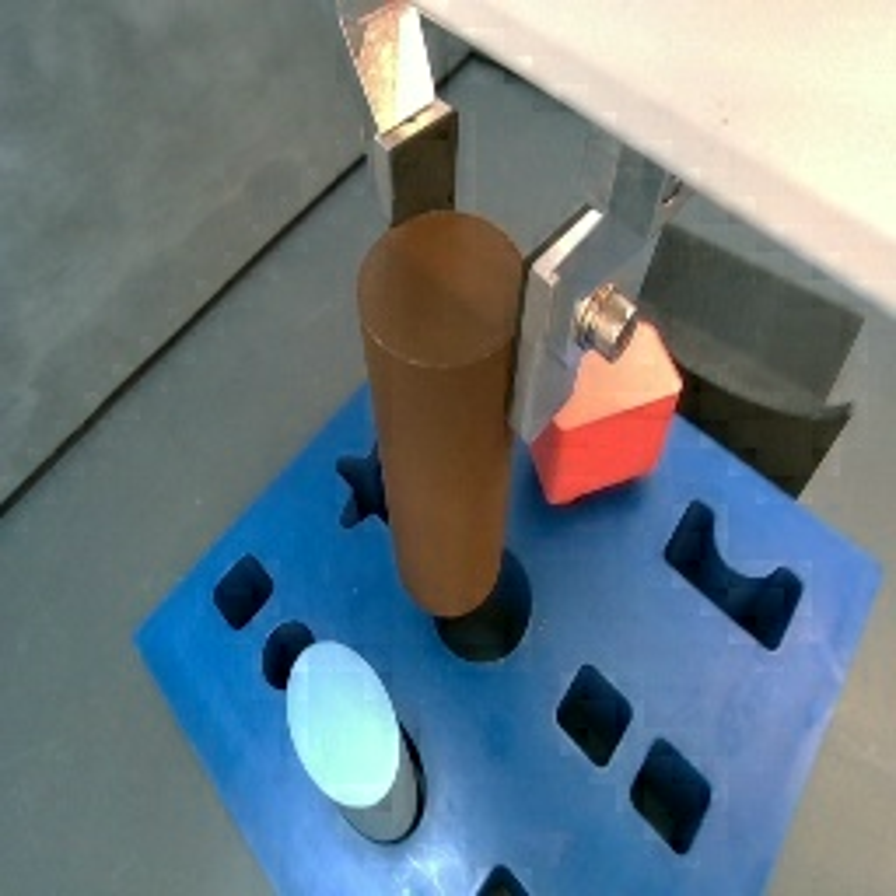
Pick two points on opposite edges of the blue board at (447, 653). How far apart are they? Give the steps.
Real span ≈ 28.3 cm
Endpoints: (145, 627), (839, 688)
Apparent span = sqrt((839 - 145)^2 + (688 - 627)^2) = 697 px
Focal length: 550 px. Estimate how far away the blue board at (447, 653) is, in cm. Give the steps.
Depth = focal length * real span / apparent span = 550 * 28.3 / 697 = 22.3 cm
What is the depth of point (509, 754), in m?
0.205
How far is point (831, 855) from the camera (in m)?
0.225
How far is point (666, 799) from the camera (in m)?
0.225
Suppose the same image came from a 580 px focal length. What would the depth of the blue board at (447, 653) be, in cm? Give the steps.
Depth = focal length * real span / apparent span = 580 * 28.3 / 697 = 23.5 cm
